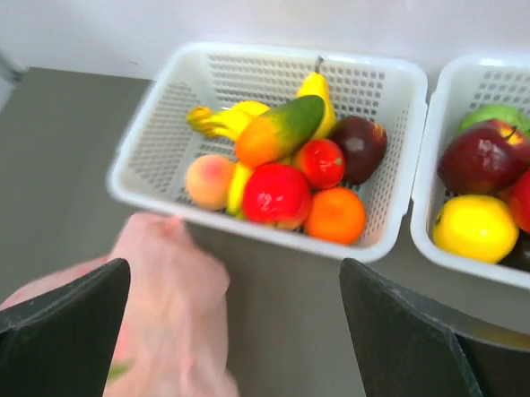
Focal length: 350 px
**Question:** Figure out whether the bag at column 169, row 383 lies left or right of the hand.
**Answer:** The answer is left.

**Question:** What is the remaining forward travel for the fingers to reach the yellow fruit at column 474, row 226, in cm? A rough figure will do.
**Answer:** The yellow fruit at column 474, row 226 is 15 centimeters ahead.

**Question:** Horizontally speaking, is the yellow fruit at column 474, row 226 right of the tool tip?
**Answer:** Yes.

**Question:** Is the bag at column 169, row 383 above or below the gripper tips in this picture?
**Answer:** In the picture, the bag at column 169, row 383 is below the gripper tips.

